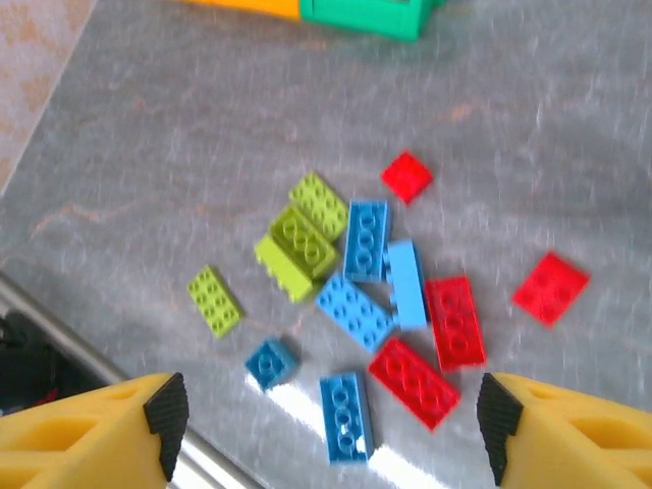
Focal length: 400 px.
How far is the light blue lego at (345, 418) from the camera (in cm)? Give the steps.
Physical span ≈ 3.5 cm
Opposite edges: (324, 421), (369, 415)
Span in the image = sqrt((369 - 324)^2 + (421 - 415)^2) = 45 px
Distance = focal length * physical span / span in the image = 400 * 3.5 / 45 = 31.1 cm
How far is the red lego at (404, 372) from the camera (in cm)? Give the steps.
Physical span ≈ 6.4 cm
Opposite edges: (380, 349), (447, 414)
Span in the image = sqrt((447 - 380)^2 + (414 - 349)^2) = 93 px
Distance = focal length * physical span / span in the image = 400 * 6.4 / 93 = 27.5 cm
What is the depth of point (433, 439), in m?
0.297
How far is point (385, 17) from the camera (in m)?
0.337
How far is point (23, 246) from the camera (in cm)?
51.5
